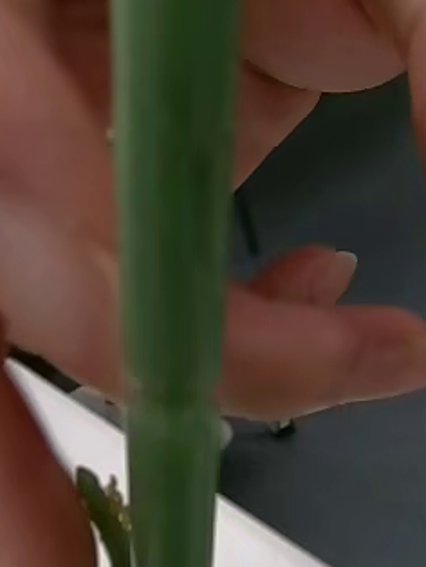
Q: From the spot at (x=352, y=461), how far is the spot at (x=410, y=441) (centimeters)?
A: Best guess: 13.0 centimeters.
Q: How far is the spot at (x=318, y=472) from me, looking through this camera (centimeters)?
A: Roughly 151.9 centimeters.
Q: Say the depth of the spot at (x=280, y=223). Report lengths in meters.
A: Depth: 2.449 meters.
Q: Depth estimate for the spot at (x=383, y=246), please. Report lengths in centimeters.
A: Approximately 215.2 centimeters.
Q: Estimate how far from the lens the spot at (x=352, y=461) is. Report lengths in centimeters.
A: Around 151.8 centimeters.
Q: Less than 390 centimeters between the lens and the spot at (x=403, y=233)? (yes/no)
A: yes
